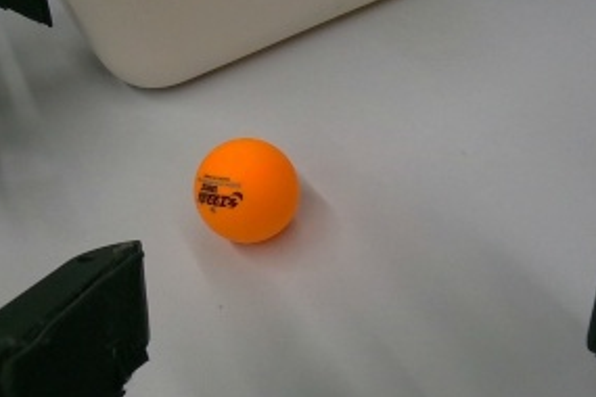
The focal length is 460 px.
Q1. Planning a pinch grasp on the orange ping-pong ball at pixel (247, 191): how wide is it?
A1. 3.8 centimeters.

Q2. Using depth, how far is the white handled bin at pixel (235, 11) from the orange ping-pong ball at pixel (247, 191)?
A2. 12.8 centimeters.

